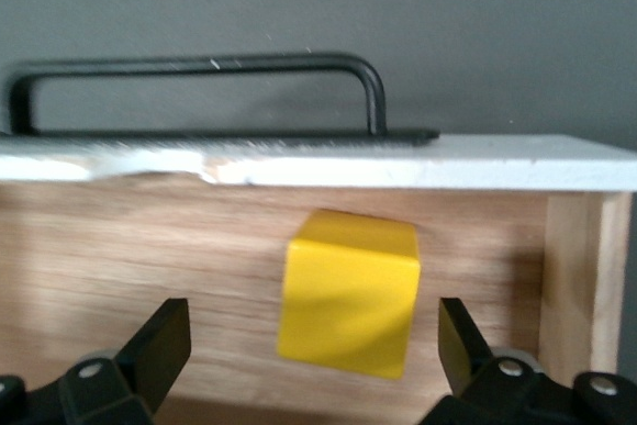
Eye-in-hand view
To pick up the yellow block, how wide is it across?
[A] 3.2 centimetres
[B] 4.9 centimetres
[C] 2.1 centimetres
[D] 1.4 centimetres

B

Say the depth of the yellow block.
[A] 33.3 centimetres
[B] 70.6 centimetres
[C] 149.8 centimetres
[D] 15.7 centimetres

D

